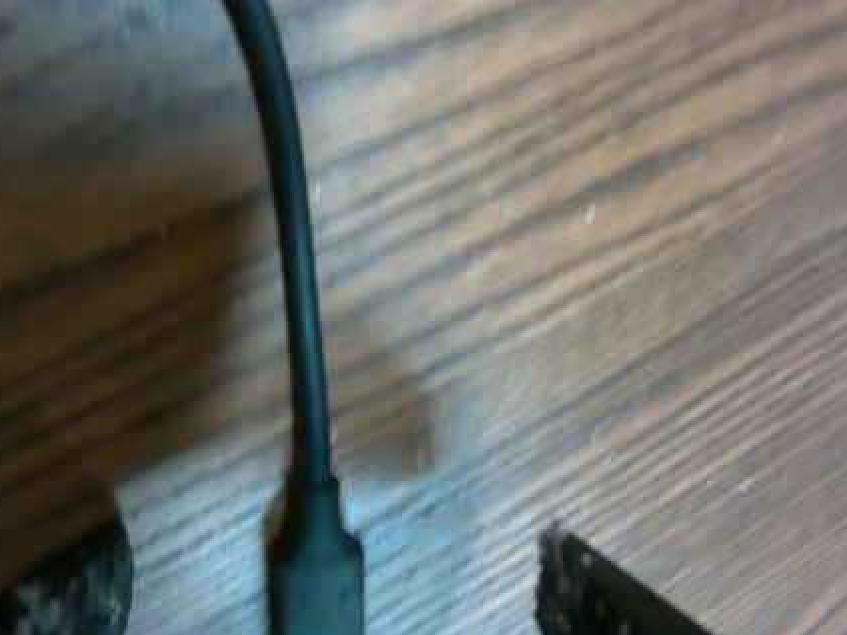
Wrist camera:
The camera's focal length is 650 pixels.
Operator: How far is the small connector at [313, 551] from where the picture was taken? In millimeters, please. A rough figure will do. Don't use digits.
Robot: one hundred three millimetres
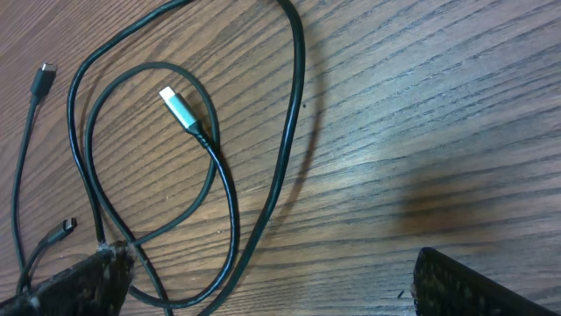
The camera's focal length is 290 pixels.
Operator: How far is the small connector at [46, 74] from where the picture was taken? In millimeters, please. A rough figure will do. Don't use digits.
Robot: two hundred forty-four millimetres
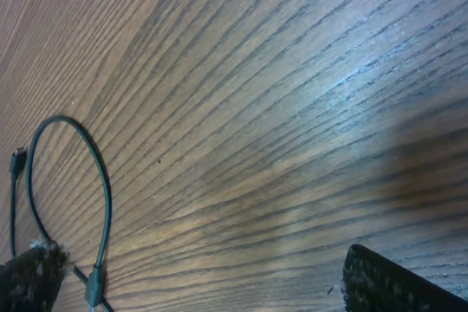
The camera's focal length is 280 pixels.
Operator: How far is the small connector at [19, 154] from where the picture was taken? In millimeters, please. A rough figure will do. Don't use digits.
Robot: two hundred seventy-eight millimetres
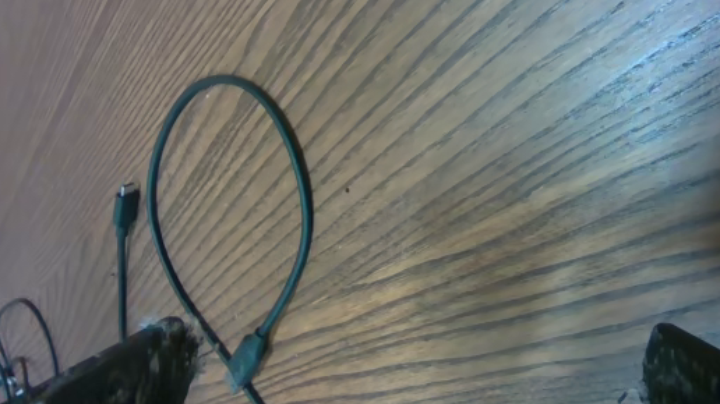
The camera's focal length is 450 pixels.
Operator: How far is the small connector at [129, 194] from where the picture was taken? In millimeters, please. A rough figure will do. Don't use digits.
Robot: two hundred eighty millimetres
